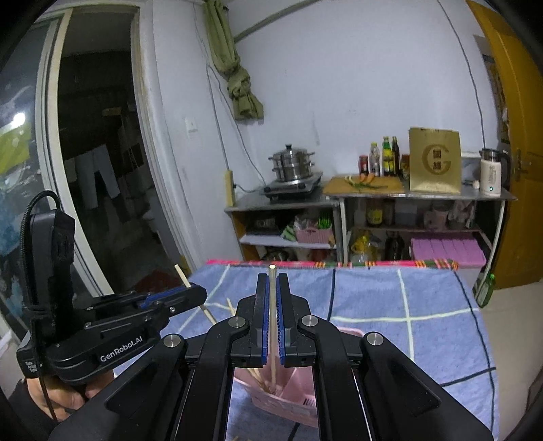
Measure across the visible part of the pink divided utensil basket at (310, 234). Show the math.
Real span ~ 22.3 cm
Edge pixels: (296, 236), (333, 235)
Span in the image = sqrt((333 - 296)**2 + (236 - 235)**2) = 37 px
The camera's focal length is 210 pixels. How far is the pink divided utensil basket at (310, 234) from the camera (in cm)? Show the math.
Depth = focal length * real span / span in the image = 210 * 22.3 / 37 = 126.6 cm
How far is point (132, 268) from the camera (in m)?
2.310
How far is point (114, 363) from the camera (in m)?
0.073
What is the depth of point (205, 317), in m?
0.454
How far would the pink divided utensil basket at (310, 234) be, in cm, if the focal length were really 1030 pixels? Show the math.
Depth = focal length * real span / span in the image = 1030 * 22.3 / 37 = 620.8 cm
